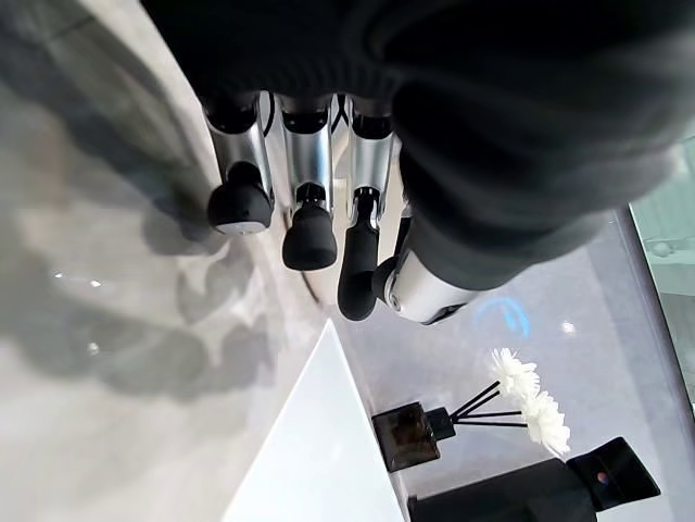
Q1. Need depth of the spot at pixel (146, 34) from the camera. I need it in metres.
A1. 0.102 metres

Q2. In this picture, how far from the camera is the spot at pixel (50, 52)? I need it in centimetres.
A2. 6.2 centimetres

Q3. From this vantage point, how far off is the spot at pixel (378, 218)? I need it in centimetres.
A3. 14.5 centimetres

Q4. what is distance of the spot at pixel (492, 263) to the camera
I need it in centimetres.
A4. 7.0 centimetres

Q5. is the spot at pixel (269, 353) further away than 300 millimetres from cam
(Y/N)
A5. N

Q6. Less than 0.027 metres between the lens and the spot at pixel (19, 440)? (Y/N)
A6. N

